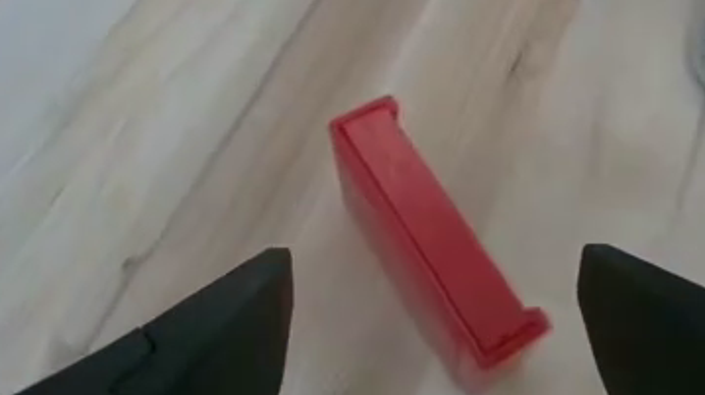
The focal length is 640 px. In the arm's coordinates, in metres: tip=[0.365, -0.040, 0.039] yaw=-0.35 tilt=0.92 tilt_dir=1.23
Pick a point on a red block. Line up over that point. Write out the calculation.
Red block: pixel (482, 327)
Going straight down, the gripper lands at: (440, 313)
Error right in the picture ≈ 0.008 m
Error up in the picture ≈ -0.004 m
Picture right, in the arm's axes = (cos(yaw), sin(yaw)) = (cos(-0.35), sin(-0.35)) = (0.939, -0.343)
Picture up, in the arm's axes = (-sin(yaw), cos(yaw)) = (0.343, 0.939)
Move = error right × picture right + error up × picture up = 0.008 × (0.939, -0.343) + (-0.004) × (0.343, 0.939) = (0.006, -0.007) m
New position = tip + move = (0.365, -0.040) + (0.006, -0.007) = (0.371, -0.047) m
Distance to move = √(0.006² + (-0.007)²) = 0.009 m
Lined up before moving (within 0.02 m)? 0.009 < 0.02, so yes
